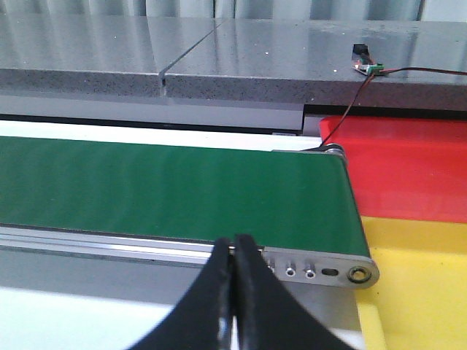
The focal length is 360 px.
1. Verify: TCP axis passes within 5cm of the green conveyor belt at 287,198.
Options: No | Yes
No
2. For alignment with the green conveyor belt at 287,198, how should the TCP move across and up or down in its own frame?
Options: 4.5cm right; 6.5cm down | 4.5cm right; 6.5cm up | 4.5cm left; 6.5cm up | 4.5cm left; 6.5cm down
4.5cm right; 6.5cm down
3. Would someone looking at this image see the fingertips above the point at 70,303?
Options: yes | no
yes
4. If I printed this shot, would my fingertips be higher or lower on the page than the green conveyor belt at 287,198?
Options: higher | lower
lower
